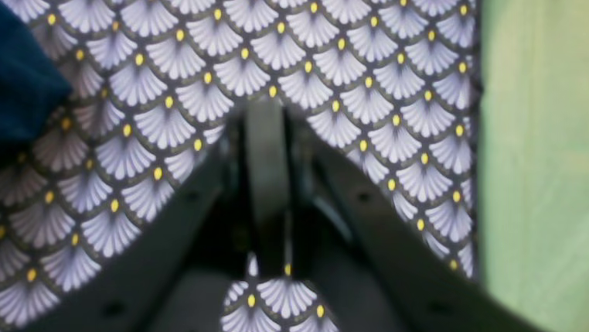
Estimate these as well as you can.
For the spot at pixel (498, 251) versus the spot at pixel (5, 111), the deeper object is the spot at pixel (498, 251).
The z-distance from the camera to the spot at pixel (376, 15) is 0.269 meters.
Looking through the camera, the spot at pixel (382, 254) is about 0.069 meters away.
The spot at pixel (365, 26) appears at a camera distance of 0.266 meters.
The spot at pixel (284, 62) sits 0.253 meters from the camera.
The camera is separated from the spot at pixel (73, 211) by 0.222 meters.
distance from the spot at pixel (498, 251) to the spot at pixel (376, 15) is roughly 0.162 meters
